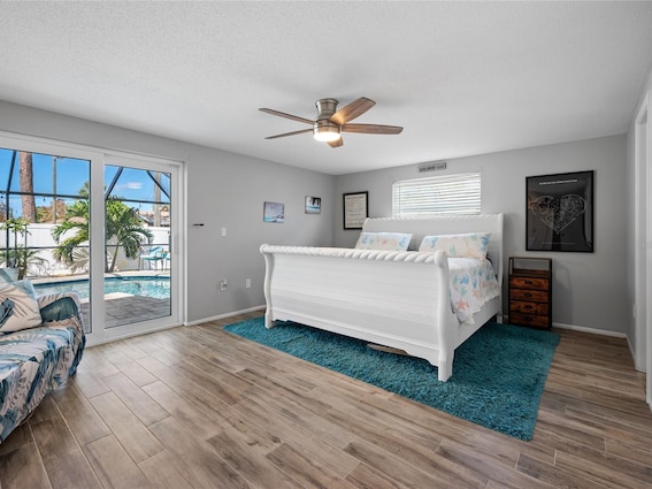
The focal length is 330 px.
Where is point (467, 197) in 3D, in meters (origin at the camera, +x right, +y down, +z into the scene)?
(2.02, -0.68, 4.77)

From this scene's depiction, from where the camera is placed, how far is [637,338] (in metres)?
2.81

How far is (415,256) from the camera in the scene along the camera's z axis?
259cm

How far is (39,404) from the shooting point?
2081 millimetres

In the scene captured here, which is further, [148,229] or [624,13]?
[148,229]

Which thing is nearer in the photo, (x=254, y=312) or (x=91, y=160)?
(x=91, y=160)

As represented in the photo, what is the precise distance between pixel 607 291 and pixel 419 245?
2158mm

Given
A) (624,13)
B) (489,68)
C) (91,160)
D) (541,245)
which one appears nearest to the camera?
(624,13)

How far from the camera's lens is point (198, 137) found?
147 inches

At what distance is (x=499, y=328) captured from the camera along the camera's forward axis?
155 inches

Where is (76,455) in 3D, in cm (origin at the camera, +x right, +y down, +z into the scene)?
(-130, 109, 162)

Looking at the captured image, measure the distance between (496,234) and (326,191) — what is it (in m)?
2.92

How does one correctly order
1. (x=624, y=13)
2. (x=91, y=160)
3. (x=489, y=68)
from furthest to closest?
1. (x=91, y=160)
2. (x=489, y=68)
3. (x=624, y=13)

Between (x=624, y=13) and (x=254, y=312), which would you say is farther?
(x=254, y=312)

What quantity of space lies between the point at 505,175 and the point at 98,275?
5.00 m

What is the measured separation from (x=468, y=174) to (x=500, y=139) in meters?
0.85

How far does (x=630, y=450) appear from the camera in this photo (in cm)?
179

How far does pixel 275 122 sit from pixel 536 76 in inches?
85.3

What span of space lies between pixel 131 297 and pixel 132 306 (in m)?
0.11

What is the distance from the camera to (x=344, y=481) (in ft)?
4.96

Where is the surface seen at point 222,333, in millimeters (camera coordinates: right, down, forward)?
(-1193, 1016, 3674)

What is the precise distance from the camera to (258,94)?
2595 mm

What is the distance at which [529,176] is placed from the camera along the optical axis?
167 inches
